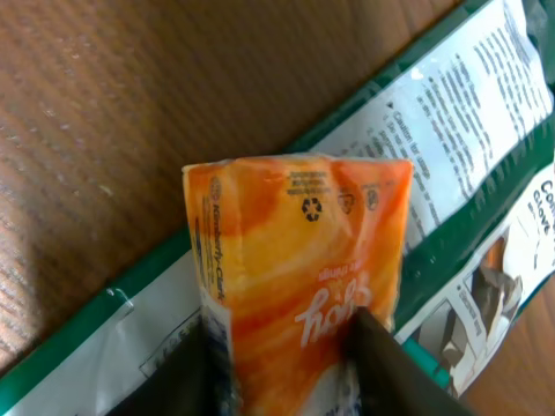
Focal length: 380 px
Find the distance between the spot at pixel (120, 20) and the orange snack packet near (300, 266). A rough figure will do. -> 7 cm
Find the distance between the spot at pixel (209, 221) and the spot at pixel (371, 24). A rough figure will do. -> 9 cm
Find the distance between the spot at pixel (287, 391) and the spot at pixel (90, 110). A rough figure will do. -> 7 cm
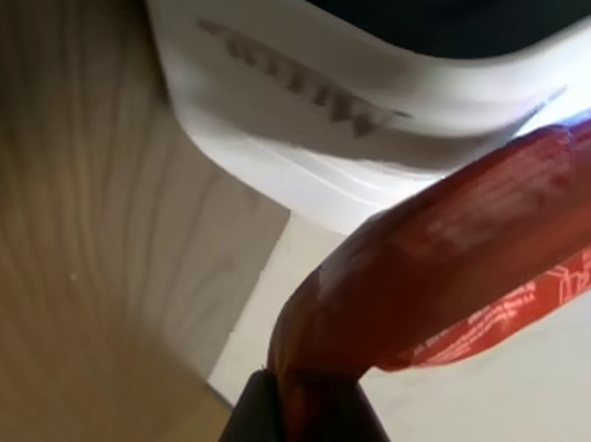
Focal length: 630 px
Find the distance between the red snack packet near (520, 243) and the white scanner near (291, 91). A rough figure will do. -> 5 cm
Find the distance between the spot at pixel (563, 131) and the spot at pixel (280, 243). A rough figure will do. -> 40 cm
Find the distance between the spot at pixel (85, 392) and the spot at pixel (14, 202). A rough figure will do. -> 23 cm
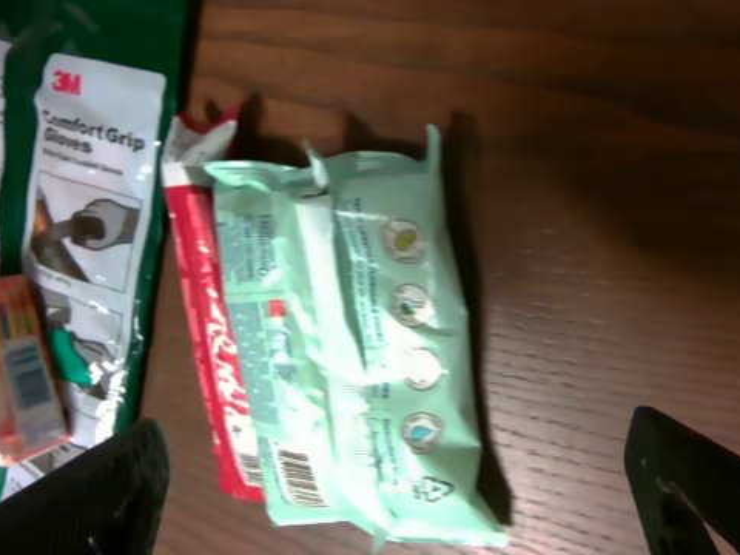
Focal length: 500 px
Find the distance between the little barcode near (296, 474) and the mint-green wipes pack near (378, 355). A rough figure will do. -> 5 cm
Find the distance between the spot at pixel (17, 208) and the spot at pixel (8, 253). A rough figure will do. -> 2 cm
Find the distance between the spot at pixel (395, 312) and the spot at pixel (492, 267). A rough figure will do. -> 3 cm
